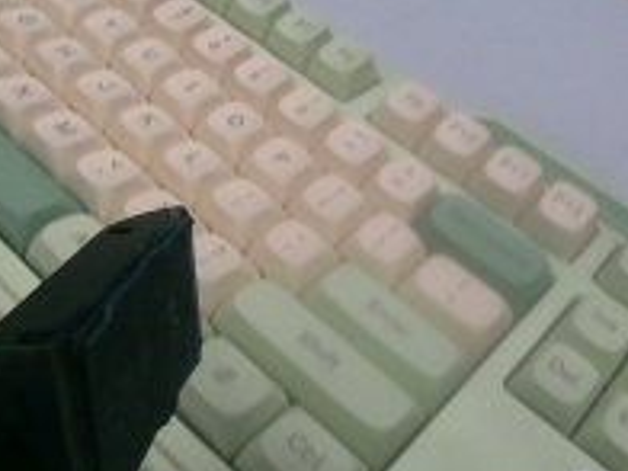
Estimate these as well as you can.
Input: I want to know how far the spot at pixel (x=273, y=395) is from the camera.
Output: 5.8 in.
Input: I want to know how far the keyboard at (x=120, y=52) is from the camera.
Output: 8.5 in.
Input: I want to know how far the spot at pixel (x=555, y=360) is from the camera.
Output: 6.3 in.
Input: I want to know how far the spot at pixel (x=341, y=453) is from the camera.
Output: 5.6 in.
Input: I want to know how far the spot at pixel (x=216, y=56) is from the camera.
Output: 8.6 in.
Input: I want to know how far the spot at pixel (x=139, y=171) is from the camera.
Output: 7.2 in.
